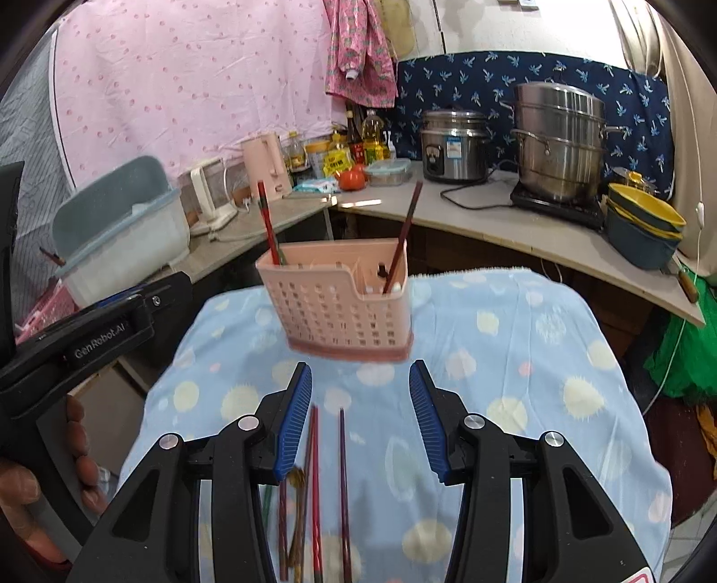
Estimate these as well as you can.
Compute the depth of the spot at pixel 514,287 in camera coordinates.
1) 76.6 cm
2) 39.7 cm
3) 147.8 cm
2
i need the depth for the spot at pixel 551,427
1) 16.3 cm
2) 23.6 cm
2
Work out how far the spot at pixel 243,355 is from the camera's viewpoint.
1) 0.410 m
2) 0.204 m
1
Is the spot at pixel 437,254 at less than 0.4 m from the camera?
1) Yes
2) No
2
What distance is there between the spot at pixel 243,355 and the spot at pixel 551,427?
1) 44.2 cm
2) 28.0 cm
1
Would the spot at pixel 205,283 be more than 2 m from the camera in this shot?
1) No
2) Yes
1
